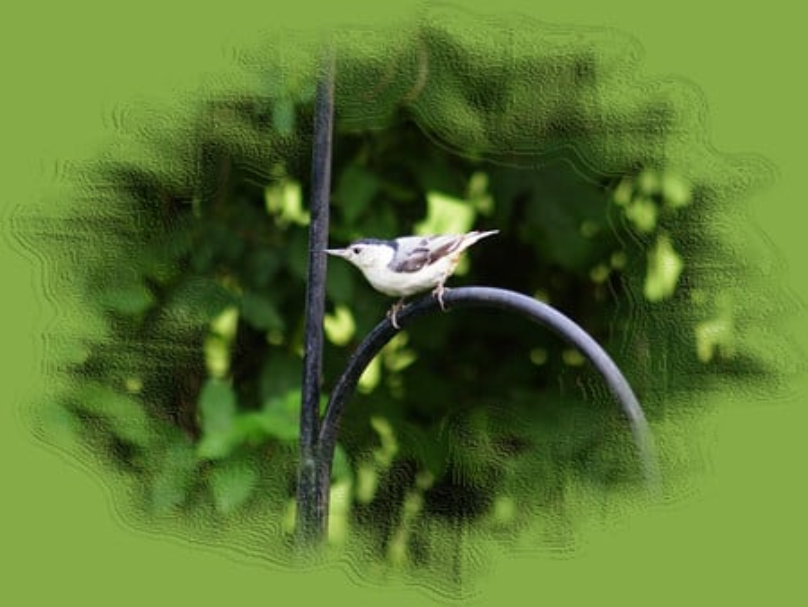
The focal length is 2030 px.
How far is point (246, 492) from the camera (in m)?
1.636
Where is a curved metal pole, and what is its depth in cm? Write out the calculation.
Pixel: (512, 306)
Edge pixels: (351, 356), (627, 381)
Size in the image = sqrt((627 - 351)^2 + (381 - 356)^2) = 277 px
Real size ≈ 20.6 cm
Distance from the camera = focal length * real size / size in the image = 2030 * 20.6 / 277 = 151.0 cm
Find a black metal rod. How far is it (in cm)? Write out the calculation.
Pixel: (315, 318)
Edge pixels: (307, 545), (329, 52)
Size in the image = sqrt((329 - 307)^2 + (545 - 52)^2) = 493 px
Real size ≈ 39.0 cm
Distance from the camera = focal length * real size / size in the image = 2030 * 39.0 / 493 = 160.6 cm
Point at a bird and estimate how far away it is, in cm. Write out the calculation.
Pixel: (410, 263)
Edge pixels: (325, 252), (498, 230)
Size in the image = sqrt((498 - 325)^2 + (252 - 230)^2) = 174 px
Real size ≈ 14.0 cm
Distance from the camera = focal length * real size / size in the image = 2030 * 14.0 / 174 = 163.3 cm
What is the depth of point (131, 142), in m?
1.644
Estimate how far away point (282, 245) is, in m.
1.947
